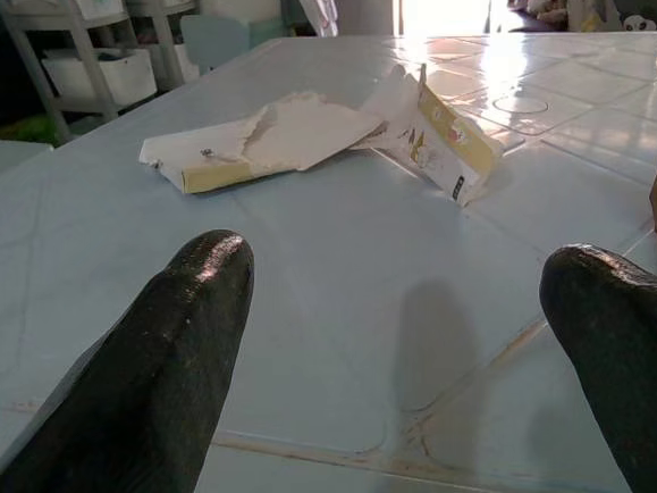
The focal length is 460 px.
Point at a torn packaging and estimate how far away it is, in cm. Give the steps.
Location: (306, 136)
Opposite edges: (161, 174), (365, 111)
Size in the image = sqrt((365 - 161)^2 + (174 - 111)^2) = 214 px
Real size ≈ 15.9 cm
Depth = focal length * real size / size in the image = 460 * 15.9 / 214 = 34.2 cm
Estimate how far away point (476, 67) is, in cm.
56.9
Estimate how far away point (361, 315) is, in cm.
19.5
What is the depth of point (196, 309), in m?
0.071
